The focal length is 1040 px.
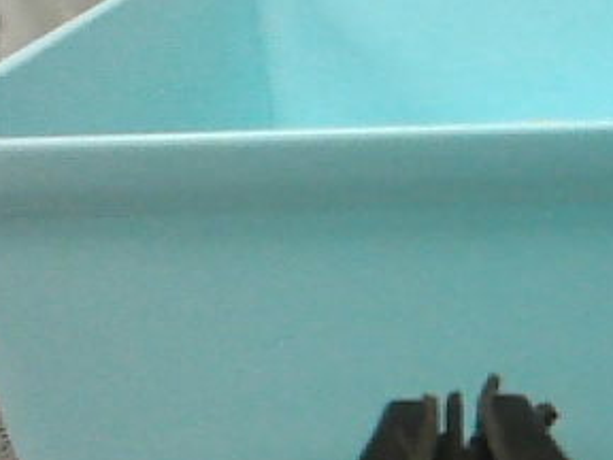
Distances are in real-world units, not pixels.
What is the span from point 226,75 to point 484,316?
250 mm

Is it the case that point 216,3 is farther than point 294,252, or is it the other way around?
point 216,3

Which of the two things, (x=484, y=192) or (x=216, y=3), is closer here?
(x=484, y=192)

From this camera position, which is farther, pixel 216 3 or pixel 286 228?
pixel 216 3

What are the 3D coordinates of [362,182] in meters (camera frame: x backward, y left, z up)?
(-0.187, -0.010, 0.009)

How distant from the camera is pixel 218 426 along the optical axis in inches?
8.60

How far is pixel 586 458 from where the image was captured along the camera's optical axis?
210 mm

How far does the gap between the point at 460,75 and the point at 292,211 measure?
30.9cm

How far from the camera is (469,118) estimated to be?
1.612 feet

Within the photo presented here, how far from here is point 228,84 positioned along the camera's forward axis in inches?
16.87

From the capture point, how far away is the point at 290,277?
0.199 metres

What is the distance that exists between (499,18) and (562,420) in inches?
11.79

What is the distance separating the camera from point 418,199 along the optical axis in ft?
0.614

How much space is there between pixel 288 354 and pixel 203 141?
4.7 centimetres

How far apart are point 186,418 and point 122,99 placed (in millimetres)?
126

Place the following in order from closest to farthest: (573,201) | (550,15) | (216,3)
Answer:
(573,201) < (216,3) < (550,15)

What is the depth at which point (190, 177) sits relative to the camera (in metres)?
0.191

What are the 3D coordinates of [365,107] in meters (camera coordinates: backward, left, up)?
(-0.497, -0.028, 0.058)

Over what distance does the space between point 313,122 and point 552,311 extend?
319 mm

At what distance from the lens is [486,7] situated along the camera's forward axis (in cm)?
47.0

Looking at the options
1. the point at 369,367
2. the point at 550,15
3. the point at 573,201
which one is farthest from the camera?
the point at 550,15

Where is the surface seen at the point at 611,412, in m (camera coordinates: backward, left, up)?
(-0.204, -0.061, -0.037)

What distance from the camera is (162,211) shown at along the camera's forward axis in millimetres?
196
